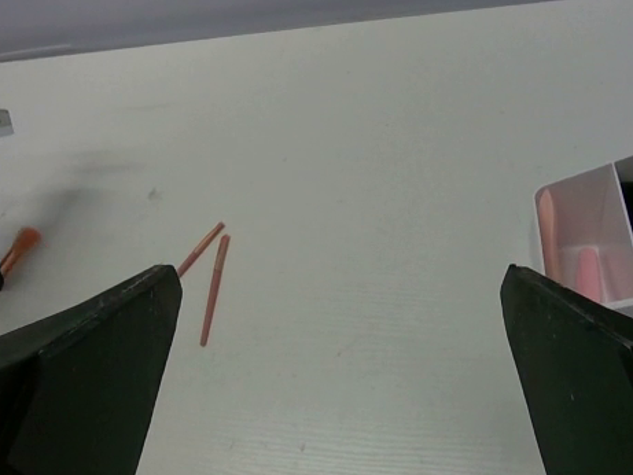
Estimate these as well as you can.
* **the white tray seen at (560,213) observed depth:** 0.361 m.
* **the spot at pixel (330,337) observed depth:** 0.412 m.
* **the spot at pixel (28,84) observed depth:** 0.765 m.
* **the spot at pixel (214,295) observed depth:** 0.463 m.
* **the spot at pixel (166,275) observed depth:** 0.143 m.
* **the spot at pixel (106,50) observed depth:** 0.796 m.
